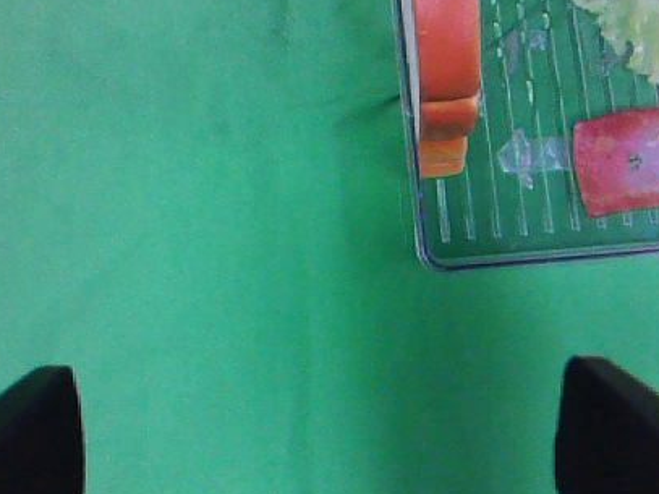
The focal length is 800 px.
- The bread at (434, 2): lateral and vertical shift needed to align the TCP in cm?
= 3.5 to the right / 4.7 up
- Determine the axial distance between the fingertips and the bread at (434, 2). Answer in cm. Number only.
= 12.6
